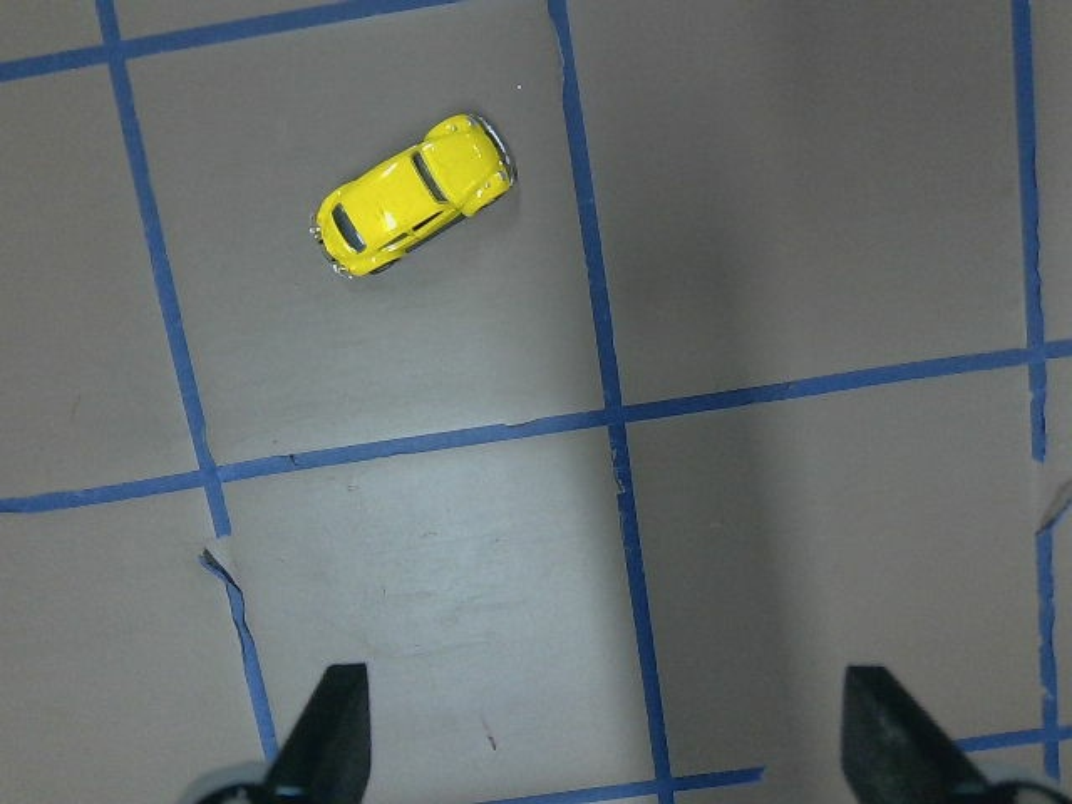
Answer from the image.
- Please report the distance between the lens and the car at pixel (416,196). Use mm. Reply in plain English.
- The range from the camera to the car at pixel (416,196) is 396 mm.
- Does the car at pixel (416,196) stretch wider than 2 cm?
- yep
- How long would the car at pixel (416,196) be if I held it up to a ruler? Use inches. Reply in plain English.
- The longest visible dimension of the car at pixel (416,196) is 4.4 in.
